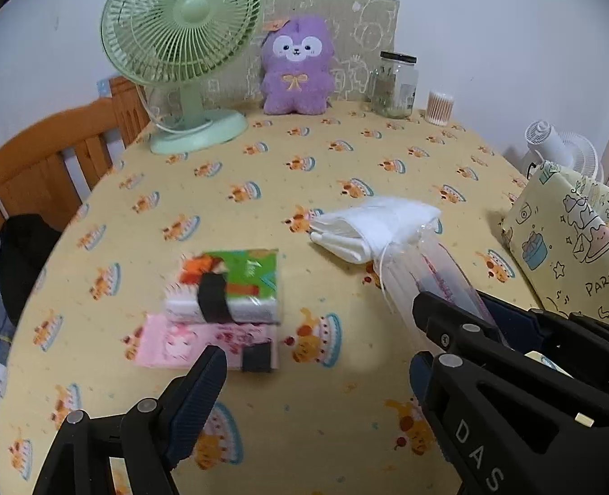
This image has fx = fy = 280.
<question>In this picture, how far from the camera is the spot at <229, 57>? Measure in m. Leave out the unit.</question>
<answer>0.315</answer>
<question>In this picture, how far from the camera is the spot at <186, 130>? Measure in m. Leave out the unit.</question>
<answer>0.391</answer>
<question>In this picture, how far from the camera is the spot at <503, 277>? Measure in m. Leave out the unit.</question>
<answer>0.203</answer>
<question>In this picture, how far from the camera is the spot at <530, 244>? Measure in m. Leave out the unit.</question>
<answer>0.191</answer>
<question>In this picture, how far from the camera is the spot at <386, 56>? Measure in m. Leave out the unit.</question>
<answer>0.429</answer>
